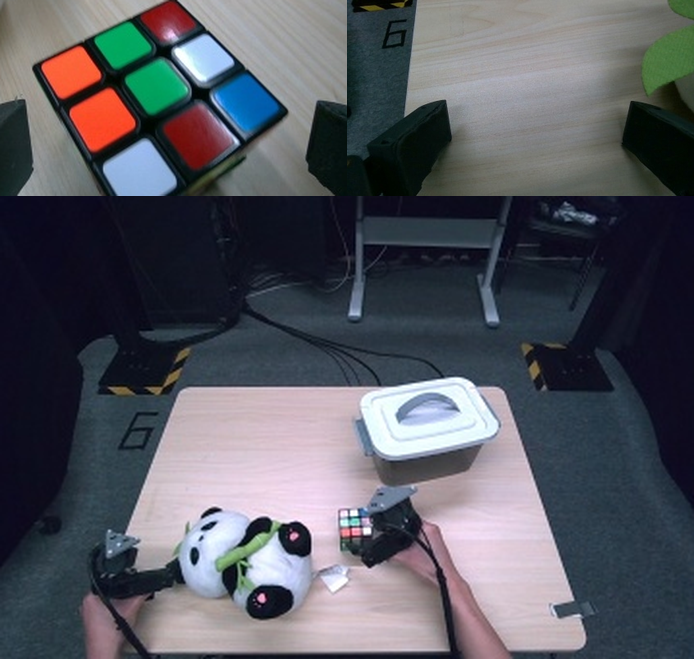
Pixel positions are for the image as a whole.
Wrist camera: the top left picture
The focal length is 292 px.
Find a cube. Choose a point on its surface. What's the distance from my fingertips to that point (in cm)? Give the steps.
Where the fingertips would meet: pixel (165, 106), depth ~ 11.2 cm
Cube: pixel (161, 110), depth ~ 9.2 cm
Forward = object depth - fingertip depth = 9.2 - 11.2 = -2.0 cm
Right of the fingertips ~ -0.3 cm
Down from the fingertips ~ 0.0 cm
Total distance = sqrt(forward**2 + right**2 + down**2) = sqrt((-2.0)**2 + (-0.3)**2 + 0.0**2) = 2.0 cm
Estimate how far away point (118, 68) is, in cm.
10.0
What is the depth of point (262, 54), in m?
0.17
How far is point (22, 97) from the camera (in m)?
0.15
